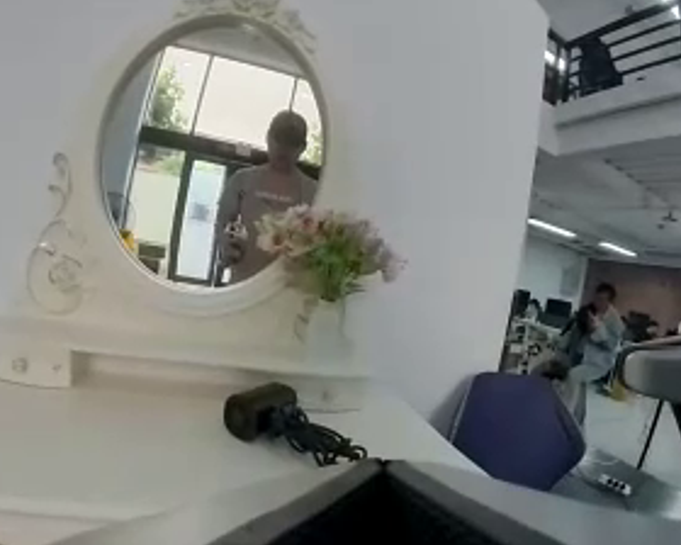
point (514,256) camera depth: 102.1 centimeters
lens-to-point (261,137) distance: 75.3 centimeters
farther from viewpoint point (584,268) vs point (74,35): point (584,268)
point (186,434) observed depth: 51.4 centimeters
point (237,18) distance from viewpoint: 66.3 centimeters
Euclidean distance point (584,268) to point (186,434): 623.8 centimeters
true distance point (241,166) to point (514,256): 79.2 centimeters
